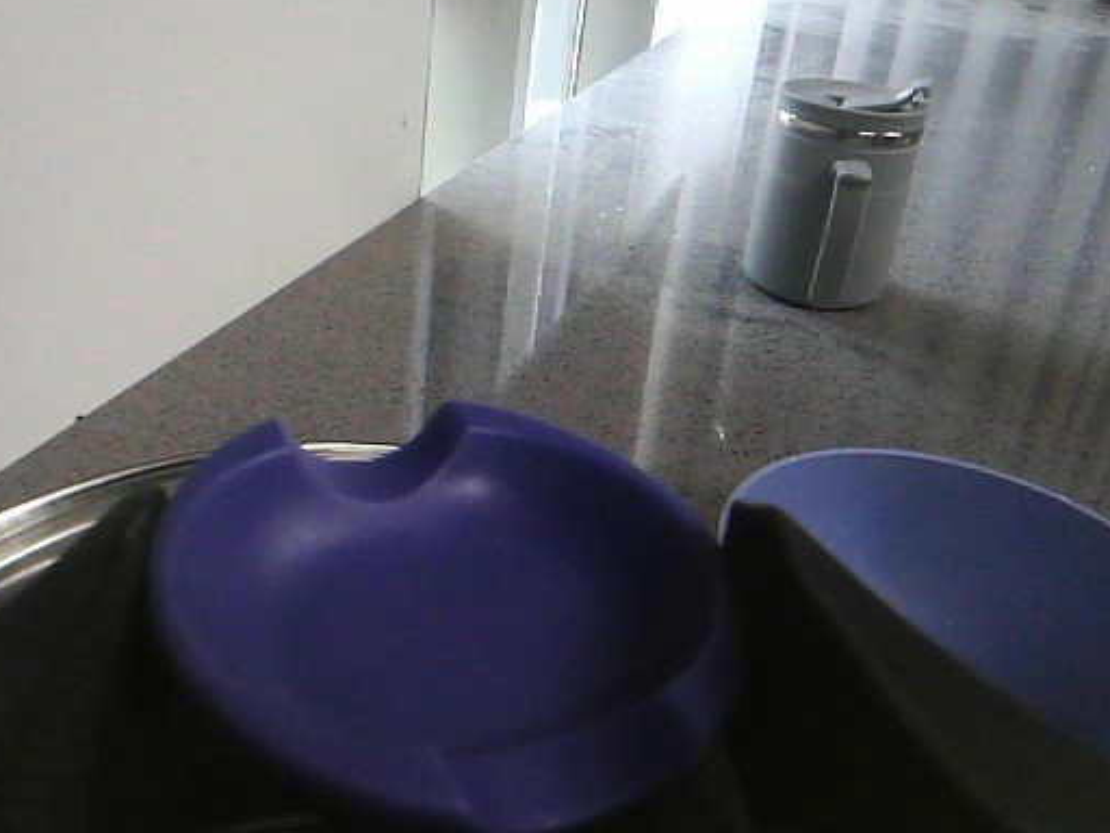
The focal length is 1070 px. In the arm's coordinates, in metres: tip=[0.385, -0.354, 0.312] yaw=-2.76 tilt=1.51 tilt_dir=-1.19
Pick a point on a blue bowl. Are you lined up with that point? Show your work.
Blue bowl: pixel (471, 628)
Where the gripper would land, going straight down: (453, 572)
Offset right in the picture ≈ 0.001 m
Offset up in the picture ≈ -0.014 m
Picture right, in the arm's axes = (cos(yaw), sin(yaw)) = (cos(-2.76), sin(-2.76)) = (-0.928, -0.372)
Picture up, in the arm's axes = (-sin(yaw), cos(yaw)) = (0.372, -0.928)
Move = offset right * picture right + offset up * picture up = 0.001 * (-0.928, -0.372) + (-0.014) * (0.372, -0.928) = (-0.006, 0.013) m
New position = tip + move = (0.385, -0.354) + (-0.006, 0.013) = (0.379, -0.341) m
Length of the move = sqrt((-0.006)^2 + 0.013^2) = 0.014 m
Lined up (within 0.02 m)? 0.014 < 0.02, so yes
